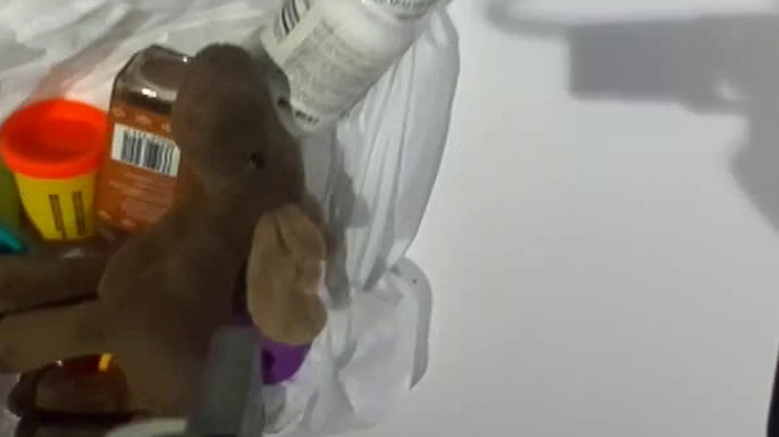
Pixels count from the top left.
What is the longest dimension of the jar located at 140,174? 8.3 cm
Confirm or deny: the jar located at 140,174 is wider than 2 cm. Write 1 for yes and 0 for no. 1
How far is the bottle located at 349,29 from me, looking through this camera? 38.0 cm
